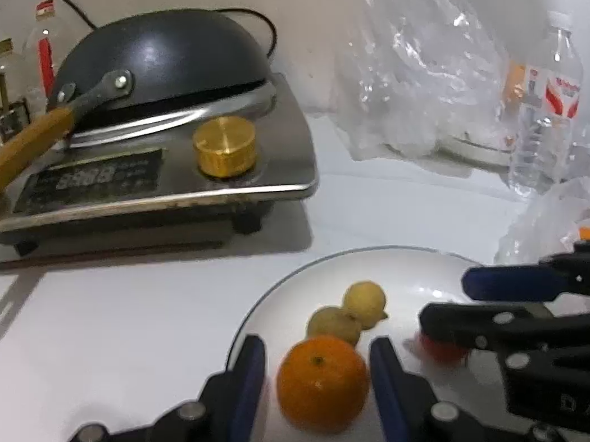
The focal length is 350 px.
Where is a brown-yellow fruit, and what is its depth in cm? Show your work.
Pixel: (331, 320)
Endpoints: (310, 319), (361, 330)
Span in the image = √((361 − 310)² + (330 − 319)²) = 52 px
Real span ≈ 2.6 cm
Depth = focal length × real span / span in the image = 350 × 2.6 / 52 = 17.5 cm
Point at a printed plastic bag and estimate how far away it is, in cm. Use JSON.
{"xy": [424, 72], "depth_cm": 30.4}
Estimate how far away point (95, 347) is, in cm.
17.7
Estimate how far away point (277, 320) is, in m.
0.168
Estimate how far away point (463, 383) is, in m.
0.158
